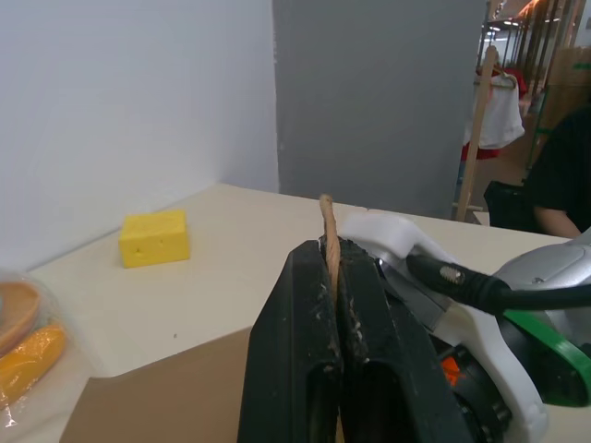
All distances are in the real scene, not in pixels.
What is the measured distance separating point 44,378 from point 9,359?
3.8 centimetres

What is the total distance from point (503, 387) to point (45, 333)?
1.303 ft

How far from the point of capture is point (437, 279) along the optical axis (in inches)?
5.17

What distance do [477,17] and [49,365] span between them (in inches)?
40.56

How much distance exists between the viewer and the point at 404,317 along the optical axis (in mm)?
65

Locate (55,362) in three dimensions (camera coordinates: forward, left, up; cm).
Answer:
(36.5, 24.6, -14.1)

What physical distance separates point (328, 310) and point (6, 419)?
38.7 cm

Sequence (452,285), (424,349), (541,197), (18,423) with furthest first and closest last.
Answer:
(541,197), (18,423), (452,285), (424,349)

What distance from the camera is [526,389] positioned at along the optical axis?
139mm

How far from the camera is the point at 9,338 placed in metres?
0.33

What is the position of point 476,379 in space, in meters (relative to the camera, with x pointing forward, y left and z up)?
(0.139, -0.068, -0.060)

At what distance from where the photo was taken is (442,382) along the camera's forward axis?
0.186ft

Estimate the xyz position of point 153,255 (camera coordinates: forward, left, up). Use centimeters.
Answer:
(57.5, 22.8, -4.9)

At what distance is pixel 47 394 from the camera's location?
333 mm

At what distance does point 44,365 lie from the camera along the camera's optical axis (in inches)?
13.64

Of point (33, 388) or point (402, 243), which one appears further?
point (33, 388)

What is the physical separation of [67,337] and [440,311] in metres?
0.42

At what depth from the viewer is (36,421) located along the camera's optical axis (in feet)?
1.02

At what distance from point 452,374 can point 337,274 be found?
9.4 cm

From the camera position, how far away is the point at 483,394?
0.452 ft

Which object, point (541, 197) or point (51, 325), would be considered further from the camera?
point (541, 197)

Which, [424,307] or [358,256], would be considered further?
[424,307]

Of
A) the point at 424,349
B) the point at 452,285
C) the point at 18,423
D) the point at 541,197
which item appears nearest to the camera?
the point at 424,349
